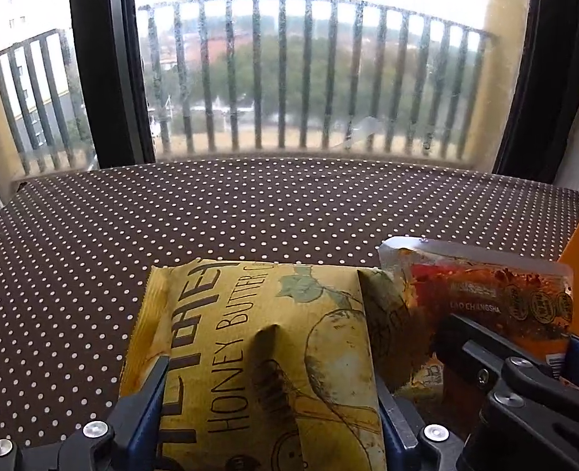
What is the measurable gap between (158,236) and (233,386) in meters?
0.227

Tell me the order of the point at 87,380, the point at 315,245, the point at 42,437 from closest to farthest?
the point at 42,437
the point at 87,380
the point at 315,245

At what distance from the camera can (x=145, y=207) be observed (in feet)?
1.049

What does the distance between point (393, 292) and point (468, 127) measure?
595 mm

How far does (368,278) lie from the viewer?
0.379 ft

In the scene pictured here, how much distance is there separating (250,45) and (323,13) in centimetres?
12.0

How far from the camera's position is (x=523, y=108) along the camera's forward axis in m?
0.486

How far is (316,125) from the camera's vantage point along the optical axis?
1.847 ft

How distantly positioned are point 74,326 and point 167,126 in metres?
0.409

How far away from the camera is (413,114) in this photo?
555 mm

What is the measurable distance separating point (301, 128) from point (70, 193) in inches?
14.78

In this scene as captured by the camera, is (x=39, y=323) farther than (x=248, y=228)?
No

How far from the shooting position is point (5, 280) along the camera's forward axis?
23.1 centimetres

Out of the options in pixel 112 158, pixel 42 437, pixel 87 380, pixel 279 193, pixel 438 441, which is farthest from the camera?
pixel 112 158

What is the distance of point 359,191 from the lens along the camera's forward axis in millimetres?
354

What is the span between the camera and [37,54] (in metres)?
1.314

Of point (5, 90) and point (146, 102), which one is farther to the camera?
point (5, 90)

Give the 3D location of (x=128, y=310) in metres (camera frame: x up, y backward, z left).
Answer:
(-0.051, -0.219, 0.113)

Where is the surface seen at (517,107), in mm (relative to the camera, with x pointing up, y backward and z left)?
(250, -503, -424)

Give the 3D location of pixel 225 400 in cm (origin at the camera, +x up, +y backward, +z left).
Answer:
(-4.4, -8.3, 1.7)

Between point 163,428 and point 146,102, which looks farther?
point 146,102

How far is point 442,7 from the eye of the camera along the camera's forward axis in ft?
1.388

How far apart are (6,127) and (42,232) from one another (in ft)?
6.702
